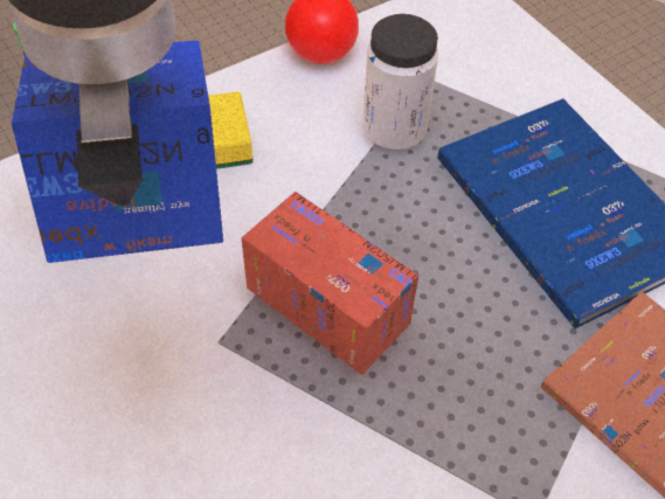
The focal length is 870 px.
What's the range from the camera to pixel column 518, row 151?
About 840mm
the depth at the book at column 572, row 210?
About 798mm
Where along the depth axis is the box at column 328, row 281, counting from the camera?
About 675mm
